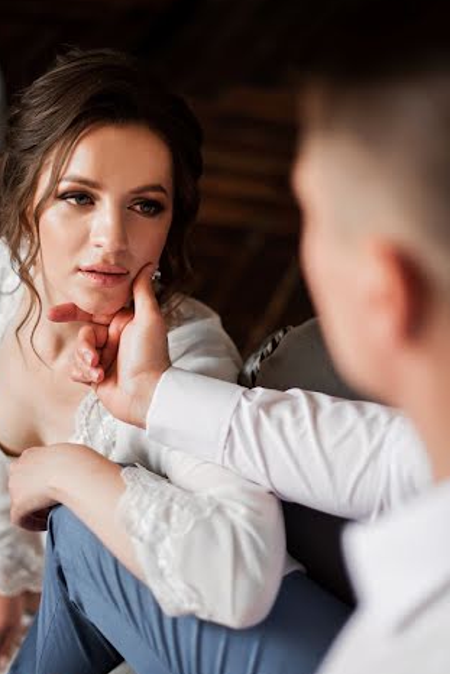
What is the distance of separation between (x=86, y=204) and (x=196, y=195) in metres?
0.15

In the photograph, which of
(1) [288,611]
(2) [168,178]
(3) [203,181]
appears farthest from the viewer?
(3) [203,181]

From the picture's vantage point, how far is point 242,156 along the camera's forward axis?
259 cm

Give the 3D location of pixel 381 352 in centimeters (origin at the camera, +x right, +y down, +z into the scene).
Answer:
(10, 1, 76)

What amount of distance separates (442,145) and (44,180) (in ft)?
2.42

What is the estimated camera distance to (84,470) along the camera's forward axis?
1158 millimetres

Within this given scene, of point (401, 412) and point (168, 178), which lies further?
point (168, 178)

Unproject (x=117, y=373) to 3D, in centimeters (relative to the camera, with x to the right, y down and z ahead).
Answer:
(-11, 4, 120)

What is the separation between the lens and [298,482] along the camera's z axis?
3.58 ft

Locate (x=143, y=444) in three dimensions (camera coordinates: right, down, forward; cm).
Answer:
(-9, 12, 129)

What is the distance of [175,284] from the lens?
1.46 metres

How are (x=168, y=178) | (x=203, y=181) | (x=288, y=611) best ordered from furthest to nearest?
(x=203, y=181), (x=168, y=178), (x=288, y=611)

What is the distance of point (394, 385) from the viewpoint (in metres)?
0.78

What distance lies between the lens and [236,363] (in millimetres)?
1414

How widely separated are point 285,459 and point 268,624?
6.1 inches

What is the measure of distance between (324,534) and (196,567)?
0.49 feet

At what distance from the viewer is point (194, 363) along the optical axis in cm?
133

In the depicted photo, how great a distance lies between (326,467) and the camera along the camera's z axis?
1076mm

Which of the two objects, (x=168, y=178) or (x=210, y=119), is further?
(x=210, y=119)

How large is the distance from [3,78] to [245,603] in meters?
1.94

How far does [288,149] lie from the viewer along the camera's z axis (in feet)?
8.64

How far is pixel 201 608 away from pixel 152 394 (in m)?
0.23

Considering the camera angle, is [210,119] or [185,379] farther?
[210,119]
